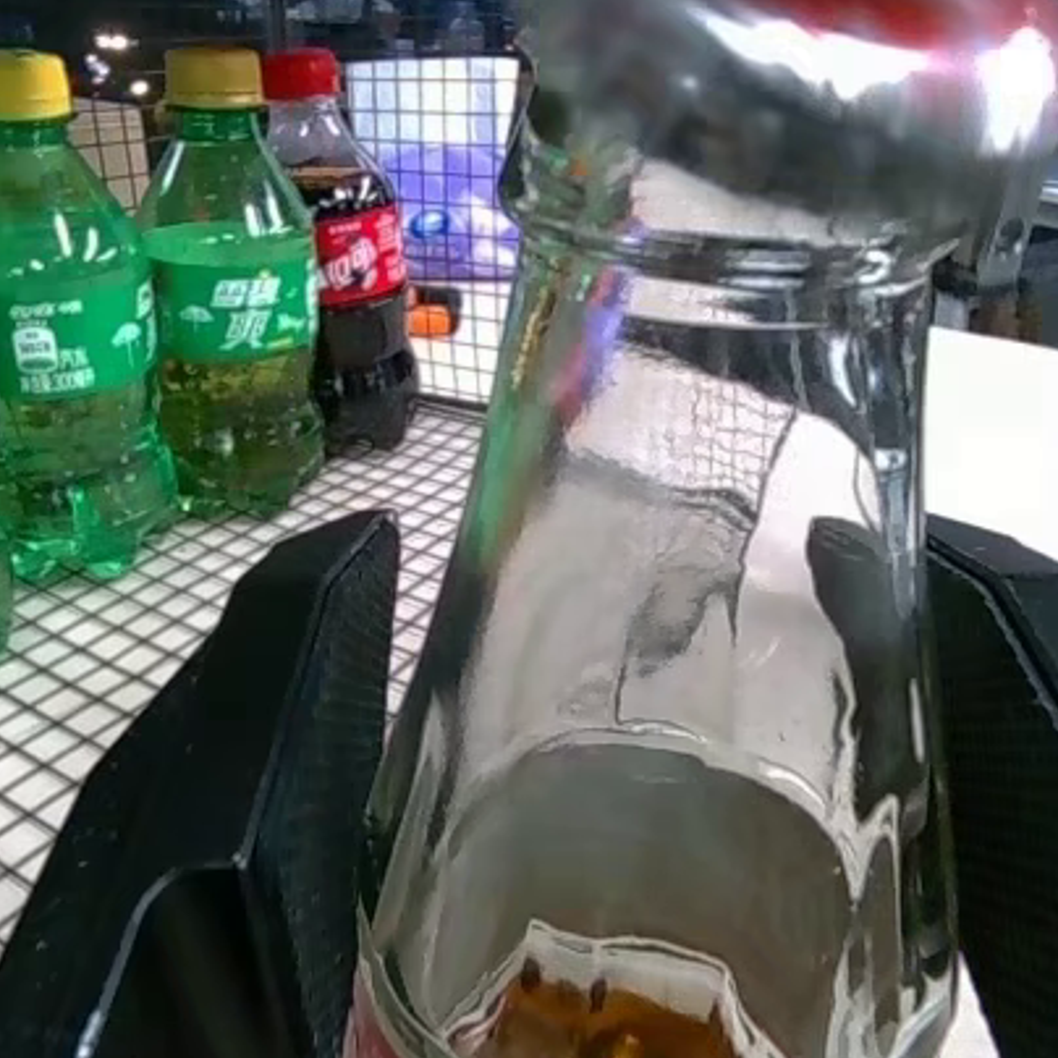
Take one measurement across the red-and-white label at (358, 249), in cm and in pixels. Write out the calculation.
True size ≈ 3.2 cm
Edges: (354, 215), (365, 298)
Size in the image = sqrt((365 - 354)^2 + (298 - 215)^2) = 84 px
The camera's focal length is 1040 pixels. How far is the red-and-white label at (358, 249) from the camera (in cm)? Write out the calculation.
Depth = focal length * true size / size in the image = 1040 * 3.2 / 84 = 39.6 cm
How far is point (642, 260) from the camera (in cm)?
7.3
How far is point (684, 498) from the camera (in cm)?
7.6
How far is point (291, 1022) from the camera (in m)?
0.068
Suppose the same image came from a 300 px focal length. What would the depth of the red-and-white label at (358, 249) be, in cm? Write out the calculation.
Depth = focal length * true size / size in the image = 300 * 3.2 / 84 = 11.4 cm
